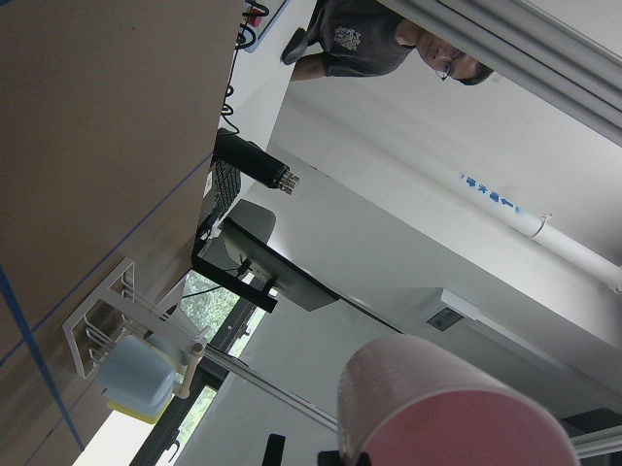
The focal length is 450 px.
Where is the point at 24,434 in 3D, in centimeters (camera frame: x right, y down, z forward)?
(-44.1, 30.6, 69.1)

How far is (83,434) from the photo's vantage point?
104.4cm

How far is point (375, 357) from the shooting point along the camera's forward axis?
0.189 metres

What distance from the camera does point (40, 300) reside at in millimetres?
506

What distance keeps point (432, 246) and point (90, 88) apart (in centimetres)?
224.0

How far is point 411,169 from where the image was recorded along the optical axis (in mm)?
2611

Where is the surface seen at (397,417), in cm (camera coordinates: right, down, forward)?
(4.1, 8.6, 21.4)

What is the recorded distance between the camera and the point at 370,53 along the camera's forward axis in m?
1.567

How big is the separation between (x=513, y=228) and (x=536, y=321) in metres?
0.537

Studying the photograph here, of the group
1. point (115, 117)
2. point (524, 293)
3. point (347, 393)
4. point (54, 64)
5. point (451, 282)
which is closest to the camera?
point (347, 393)

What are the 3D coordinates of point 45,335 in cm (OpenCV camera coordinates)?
(-33.4, 12.5, 56.5)

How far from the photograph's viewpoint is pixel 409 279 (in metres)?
2.711

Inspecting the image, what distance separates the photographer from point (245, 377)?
4.460ft

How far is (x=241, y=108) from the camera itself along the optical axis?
1147 millimetres

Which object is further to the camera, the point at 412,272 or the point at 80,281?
the point at 412,272

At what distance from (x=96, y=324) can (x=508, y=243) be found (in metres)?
2.343

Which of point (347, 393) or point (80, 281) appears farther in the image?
point (80, 281)

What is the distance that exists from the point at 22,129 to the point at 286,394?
3.913ft

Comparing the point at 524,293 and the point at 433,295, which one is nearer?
the point at 524,293

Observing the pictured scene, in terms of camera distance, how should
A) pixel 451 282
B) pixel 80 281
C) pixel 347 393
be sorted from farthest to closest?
pixel 451 282 → pixel 80 281 → pixel 347 393

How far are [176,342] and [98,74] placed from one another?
0.386 m

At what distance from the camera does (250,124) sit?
4.290 ft
